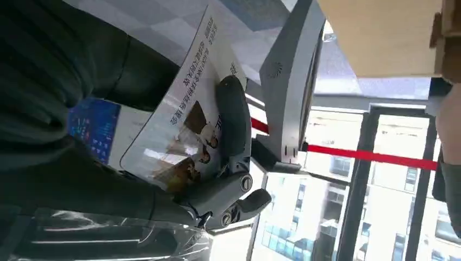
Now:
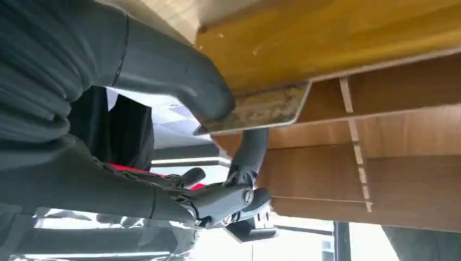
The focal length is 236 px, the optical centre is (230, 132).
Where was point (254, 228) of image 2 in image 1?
[279, 161]
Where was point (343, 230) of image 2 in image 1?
[361, 182]
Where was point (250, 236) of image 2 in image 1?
[275, 168]
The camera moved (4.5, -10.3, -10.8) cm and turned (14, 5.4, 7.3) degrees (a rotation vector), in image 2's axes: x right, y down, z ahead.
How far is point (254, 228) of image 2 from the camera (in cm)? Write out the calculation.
Same point in image 1: (279, 161)
Lens distortion: small
Without the rotation = (279, 161) rotated by (-14, -5.4, -7.3) degrees = (266, 216)
Shift in x = 266 - 254 = 12 px
Pixels from centre = 266 - 230 = 36 px
Depth = (focal length × move right - pixels from centre × move ahead) / shift = (236 × 4.5 - 36 × (-10.8)) / 12 = (1062 - (-388.8)) / 12 = 1450.8 / 12 = 120.9 cm
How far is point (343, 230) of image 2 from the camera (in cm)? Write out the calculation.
Same point in image 1: (361, 182)
Lens distortion: small
Without the rotation = (361, 182) rotated by (-14, -5.4, -7.3) degrees = (351, 226)
Shift in x = 351 - 343 = 8 px, too small to triangulate
Depth by eye ≈ 302.9 cm
